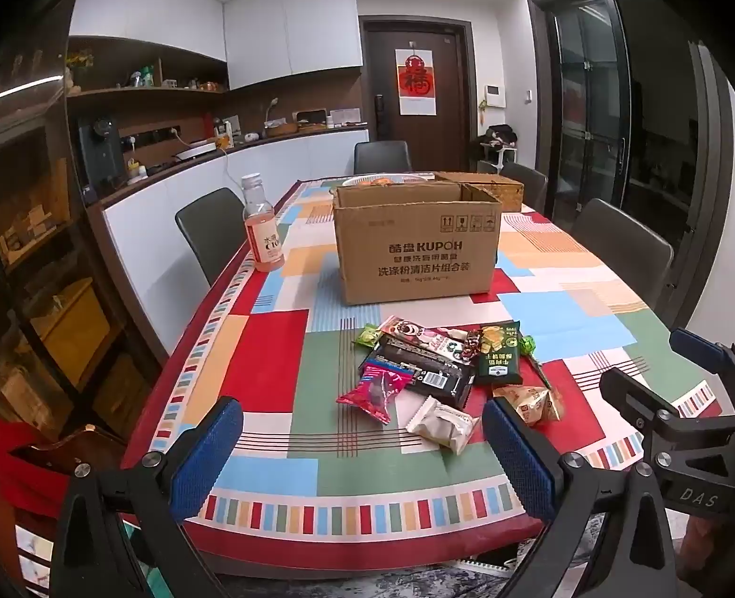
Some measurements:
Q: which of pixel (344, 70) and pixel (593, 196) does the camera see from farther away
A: pixel (344, 70)
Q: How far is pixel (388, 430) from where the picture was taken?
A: around 0.266m
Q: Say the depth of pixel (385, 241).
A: around 0.379m
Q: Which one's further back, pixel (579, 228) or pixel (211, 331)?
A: pixel (579, 228)
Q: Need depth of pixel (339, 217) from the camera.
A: around 0.358m
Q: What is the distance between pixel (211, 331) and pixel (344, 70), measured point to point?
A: around 2.291m
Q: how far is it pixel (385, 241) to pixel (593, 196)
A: around 1.816m
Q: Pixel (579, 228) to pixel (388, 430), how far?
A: around 0.848m
